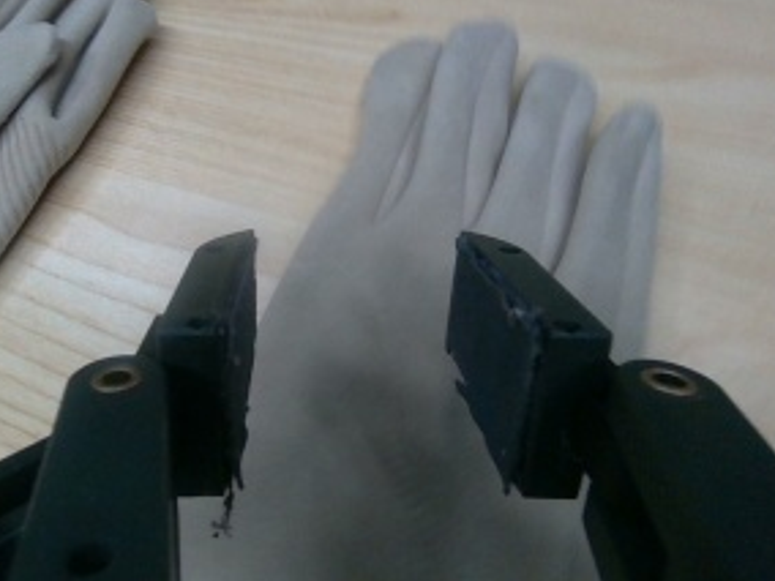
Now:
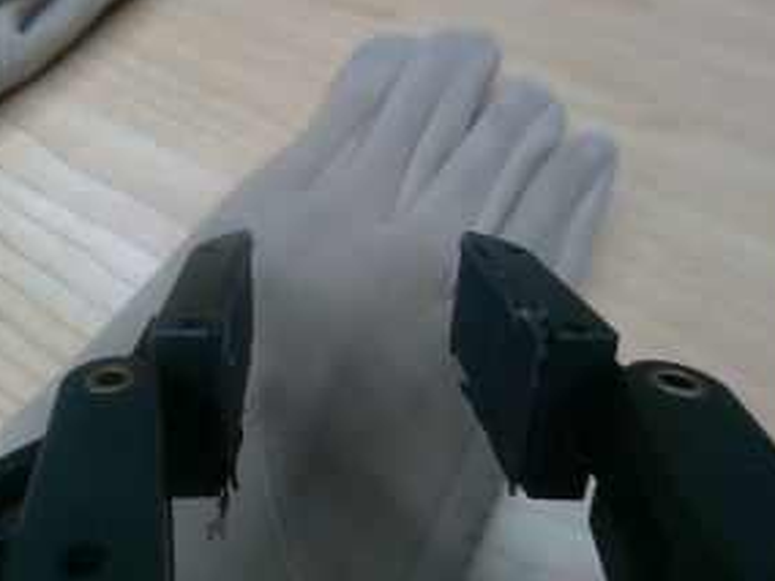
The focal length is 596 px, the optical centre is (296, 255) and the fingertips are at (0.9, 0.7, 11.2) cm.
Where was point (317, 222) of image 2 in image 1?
[398, 252]
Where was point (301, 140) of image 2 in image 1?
[355, 167]
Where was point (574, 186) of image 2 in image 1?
[629, 164]
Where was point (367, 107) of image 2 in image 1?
[406, 121]
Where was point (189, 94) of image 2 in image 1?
[227, 140]
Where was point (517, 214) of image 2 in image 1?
[582, 203]
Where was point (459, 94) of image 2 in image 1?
[493, 89]
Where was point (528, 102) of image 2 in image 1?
[557, 83]
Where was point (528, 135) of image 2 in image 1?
[567, 117]
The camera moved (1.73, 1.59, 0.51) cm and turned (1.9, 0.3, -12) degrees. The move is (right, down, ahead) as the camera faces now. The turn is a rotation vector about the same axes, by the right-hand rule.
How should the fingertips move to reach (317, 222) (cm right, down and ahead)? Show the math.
Match in image 1: (398, 252)
Lens distortion: small
Without the rotation = (398, 252) rotated by (-1.9, -0.3, 12) degrees = (391, 293)
Shift in x = 391 − 317 = 74 px
Pixels from centre = 391 − 296 = 95 px
Depth = (focal length × move right − pixels from centre × move ahead) / shift = (596 × 1.73 − 95 × 0.51) / 74 = (1031.08 − 48.45) / 74 = 982.63 / 74 = 13.3 cm
Right of the camera = (x − centre x) × depth / focal length = (317 − 296) × 13.3 / 596 = 0.5 cm
Down from the camera = (y − centre y) × depth / focal length = (222 − 255) × 13.3 / 596 = -0.7 cm
From the fingertips = (right, down, depth) − fingertips = (0.5, -0.7, 13.3) − (0.9, 0.7, 11.2) = (-0.4, -1.4, 2.1) cm
Between the fingers? no
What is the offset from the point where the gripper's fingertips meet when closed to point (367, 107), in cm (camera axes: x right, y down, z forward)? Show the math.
Match in image 1: (406, 121)
Lens distortion: small
Without the rotation = (406, 121) rotated by (-1.9, -0.3, 12) degrees = (425, 167)
Shift in y = 167 − 107 = 60 px
Pixels from centre = 167 − 255 = -88 px
Depth = (focal length × move down − pixels from centre × move ahead) / shift = (596 × 1.59 − (-88) × 0.51) / 60 = (947.64 − (-44.88)) / 60 = 992.52 / 60 = 16.5 cm
Right of the camera = (x − centre x) × depth / focal length = (367 − 296) × 16.5 / 596 = 2.0 cm
Down from the camera = (y − centre y) × depth / focal length = (107 − 255) × 16.5 / 596 = -4.1 cm
From the fingertips = (right, down, depth) − fingertips = (2.0, -4.1, 16.5) − (0.9, 0.7, 11.2) = (1.1, -4.8, 5.3) cm
Between the fingers? no
